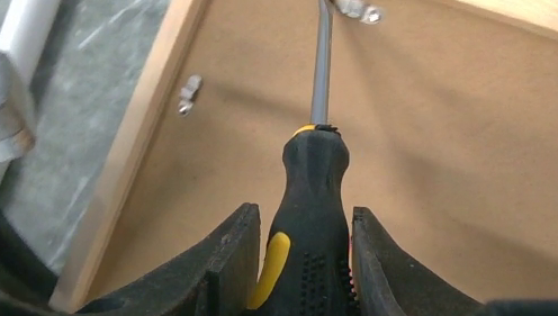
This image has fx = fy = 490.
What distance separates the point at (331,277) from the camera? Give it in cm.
11.4 cm
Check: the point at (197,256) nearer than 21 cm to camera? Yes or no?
Yes
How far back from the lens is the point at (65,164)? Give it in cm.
32.3 cm
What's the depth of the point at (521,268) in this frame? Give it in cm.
17.9 cm
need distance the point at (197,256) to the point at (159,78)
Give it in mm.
179 mm
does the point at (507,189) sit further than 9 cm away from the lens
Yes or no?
Yes
